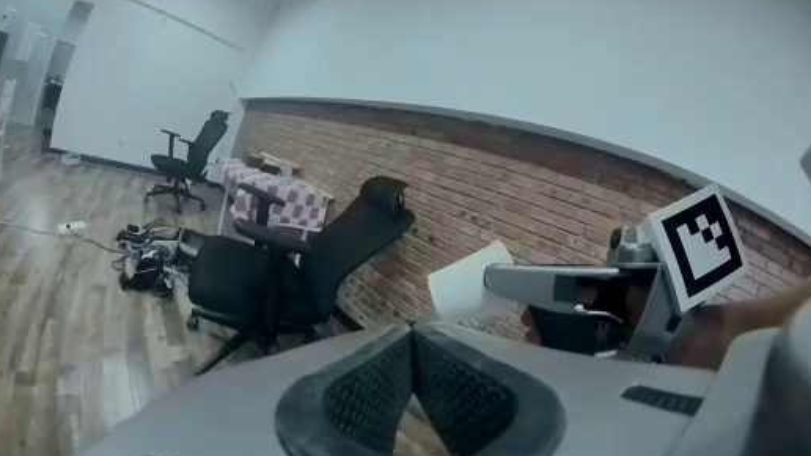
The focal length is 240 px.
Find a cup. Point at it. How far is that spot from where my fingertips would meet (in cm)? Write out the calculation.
Where the fingertips would meet: at (424, 316), depth ≈ 11.0 cm
Cup: at (459, 293), depth ≈ 20.1 cm
Ahead = object depth − fingertip depth = 20.1 − 11.0 = 9.1 cm
Right of the fingertips ≈ 3.7 cm
Down from the fingertips ≈ 2.3 cm
Straight-line distance = √(ahead² + right² + down²) = √(9.1² + 3.7² + 2.3²) = 10.1 cm
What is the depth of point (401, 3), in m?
1.364
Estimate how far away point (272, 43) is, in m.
2.561
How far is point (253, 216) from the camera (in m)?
1.132
